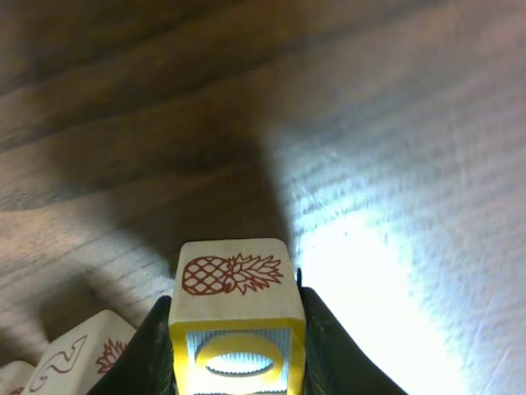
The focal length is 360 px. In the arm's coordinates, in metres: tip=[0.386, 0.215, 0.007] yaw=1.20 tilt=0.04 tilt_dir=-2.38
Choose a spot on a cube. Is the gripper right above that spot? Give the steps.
Cube: at (237, 323)
Where the gripper would land: (227, 326)
Gap right in the picture: about 0.003 m
Gap up in the picture: about 0.015 m
Picture right, in the arm's axes = (cos(yaw), sin(yaw)) = (cos(1.20), sin(1.20)) = (0.362, 0.932)
Picture up, in the arm's axes = (-sin(yaw), cos(yaw)) = (-0.932, 0.362)
Move = gap right * picture right + gap up * picture up = 0.003 * (0.362, 0.932) + 0.015 * (-0.932, 0.362) = (-0.013, 0.008) m
New position = tip + move = (0.386, 0.215) + (-0.013, 0.008) = (0.373, 0.223) m
Distance to move = sqrt((-0.013)^2 + 0.008^2) = 0.015 m
Lined up (within 0.02 m)? 0.015 < 0.02, so yes
